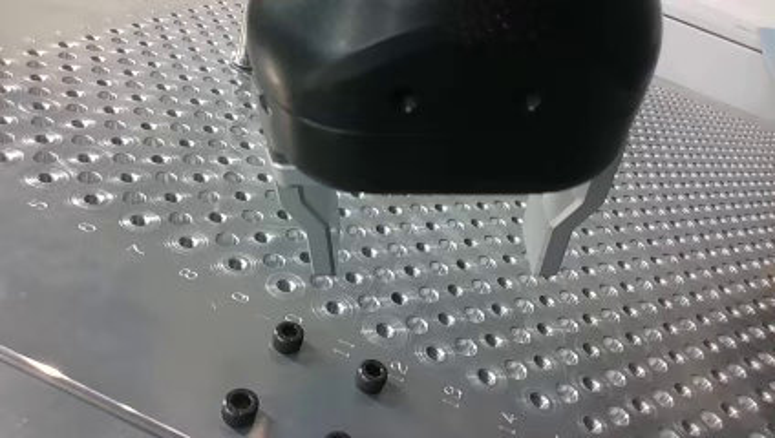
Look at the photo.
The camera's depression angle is 32°.
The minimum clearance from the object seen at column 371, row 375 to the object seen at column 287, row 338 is 0.020 m.
